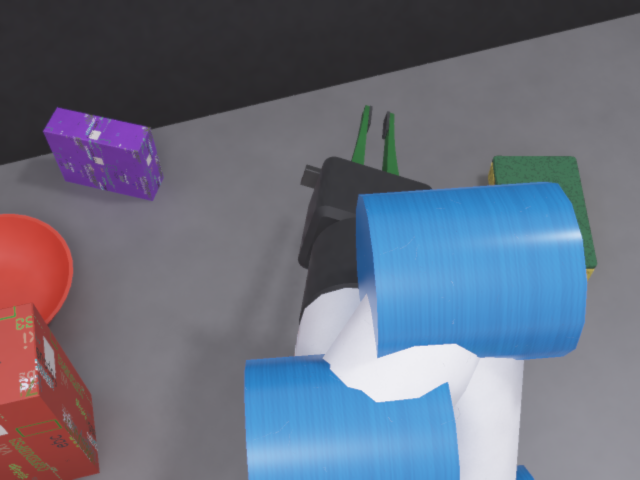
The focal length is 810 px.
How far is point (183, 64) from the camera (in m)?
0.92
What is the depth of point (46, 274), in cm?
68.1
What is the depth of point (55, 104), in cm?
91.2
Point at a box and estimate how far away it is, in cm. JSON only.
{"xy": [105, 153], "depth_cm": 68.4}
